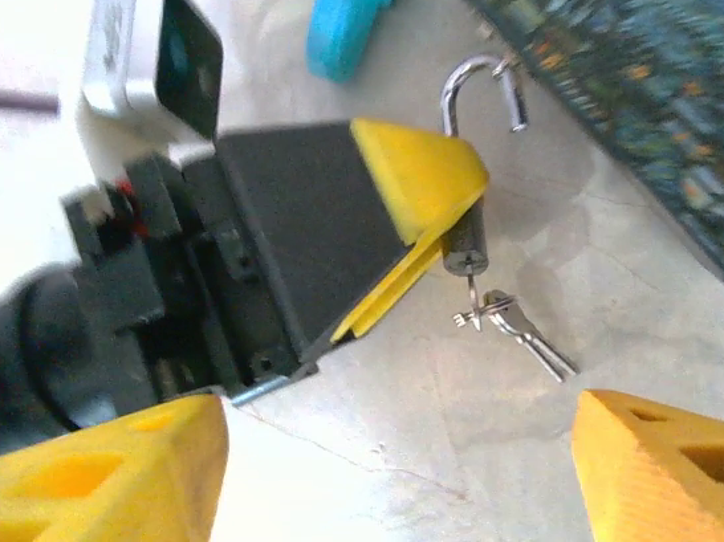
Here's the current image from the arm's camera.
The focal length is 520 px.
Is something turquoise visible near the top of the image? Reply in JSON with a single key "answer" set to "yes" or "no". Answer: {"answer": "yes"}
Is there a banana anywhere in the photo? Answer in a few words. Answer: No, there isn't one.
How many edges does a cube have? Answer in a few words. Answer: Twelve edges.
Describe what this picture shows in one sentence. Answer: A black robot gripper with yellow fingertips holds an open padlock with a key in it above a pale surface, while the yellow tips of another gripper show at the bottom edge.
Follow the gripper's pointing line: does it get within 0.4 in of the padlock at (x=467, y=236)? Reply YES or NO. Answer: NO
What's the distance from my viewpoint to the padlock at (x=467, y=236)? Round it. Answer in a sentence. Answer: The distance between the lens and the padlock at (x=467, y=236) is 6 in.
